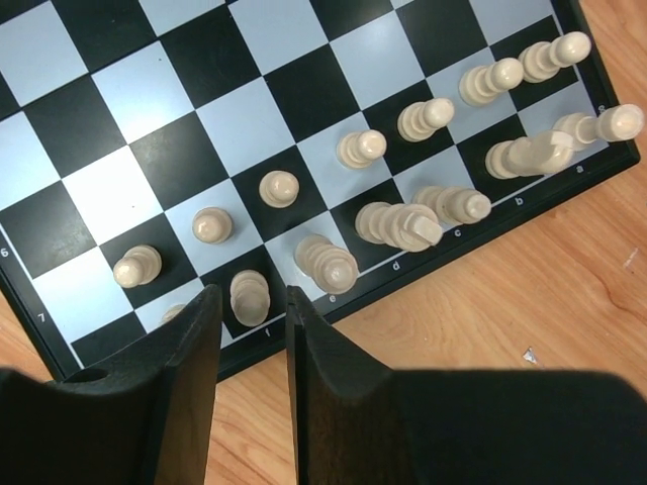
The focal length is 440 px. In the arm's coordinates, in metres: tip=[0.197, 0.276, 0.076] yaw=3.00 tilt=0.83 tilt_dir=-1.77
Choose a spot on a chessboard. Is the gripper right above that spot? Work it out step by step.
Chessboard: pixel (103, 115)
Spot straight below the gripper: (253, 293)
Gap right in the picture ≈ -0.061 m
Gap up in the picture ≈ 0.069 m
Picture right, in the arm's axes = (cos(yaw), sin(yaw)) = (cos(3.00), sin(3.00)) = (-0.990, 0.141)
Picture up, in the arm's axes = (-sin(yaw), cos(yaw)) = (-0.141, -0.990)
Move = gap right · picture right + gap up · picture up = -0.061 · (-0.990, 0.141) + 0.069 · (-0.141, -0.990) = (0.051, -0.077) m
Target = tip + move = (0.197, 0.276) + (0.051, -0.077) = (0.248, 0.199) m
Length of the move = √(0.051² + (-0.077)²) = 0.092 m
Lined up (within 0.02 m)? 0.092 ≥ 0.02, so no
